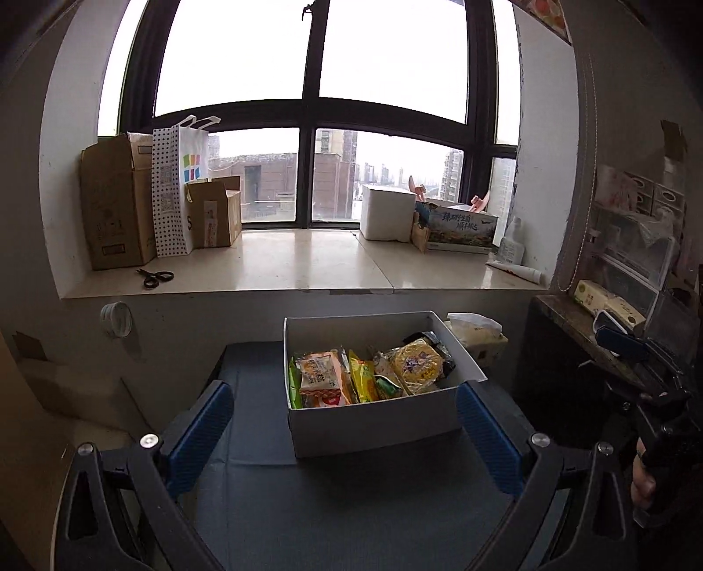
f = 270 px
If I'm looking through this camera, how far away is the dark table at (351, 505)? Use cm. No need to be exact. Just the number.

29

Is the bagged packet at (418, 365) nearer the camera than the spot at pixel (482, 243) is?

yes

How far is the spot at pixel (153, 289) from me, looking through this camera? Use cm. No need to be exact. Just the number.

50

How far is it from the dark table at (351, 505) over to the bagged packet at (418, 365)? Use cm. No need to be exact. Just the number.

24

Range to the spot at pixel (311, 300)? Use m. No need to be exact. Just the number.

0.56

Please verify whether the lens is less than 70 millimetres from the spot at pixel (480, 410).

no

